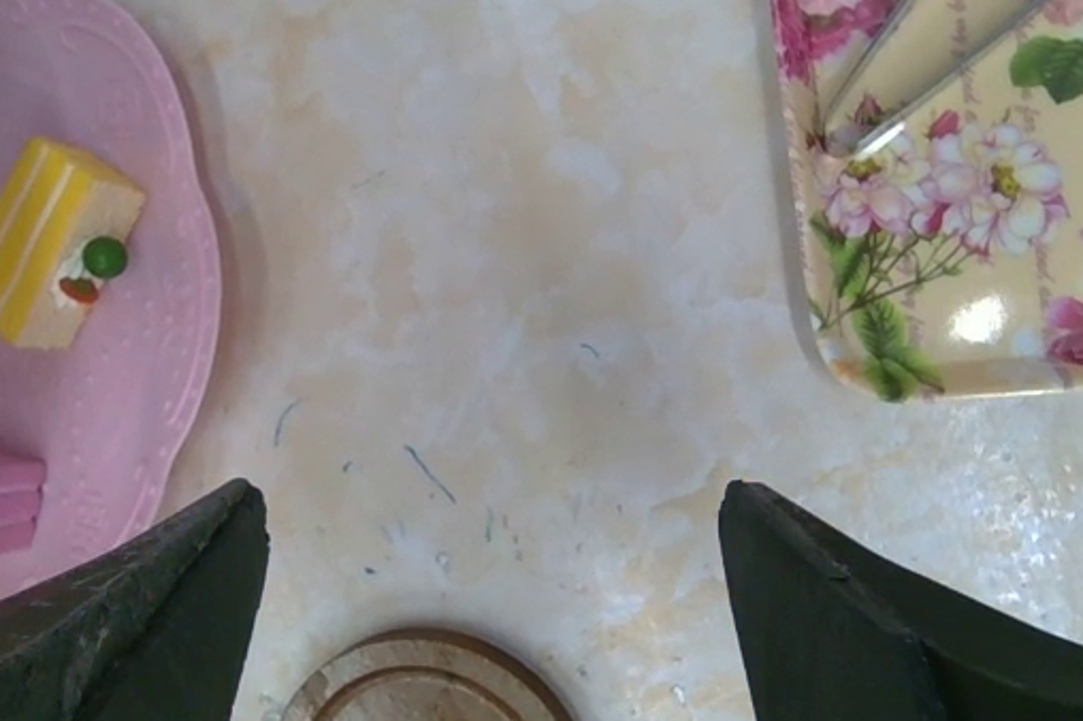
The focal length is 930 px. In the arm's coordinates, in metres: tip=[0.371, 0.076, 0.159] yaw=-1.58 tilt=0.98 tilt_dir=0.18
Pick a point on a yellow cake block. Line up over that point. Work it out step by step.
Yellow cake block: at (67, 203)
Going straight down, the gripper lands at: (628, 473)
Offset right in the picture ≈ -0.179 m
Offset up in the picture ≈ 0.086 m
Picture right, in the arm's axes = (cos(yaw), sin(yaw)) = (cos(-1.58), sin(-1.58)) = (-0.009, -1.000)
Picture up, in the arm's axes = (-sin(yaw), cos(yaw)) = (1.000, -0.009)
Move = offset right × picture right + offset up × picture up = -0.179 × (-0.009, -1.000) + 0.086 × (1.000, -0.009) = (0.088, 0.178) m
Goal = tip + move = (0.371, 0.076) + (0.088, 0.178) = (0.459, 0.254) m
Length of the move = √(0.088² + 0.178²) = 0.199 m
Lined up already (within 0.02 m)? 0.199 ≥ 0.02, so no
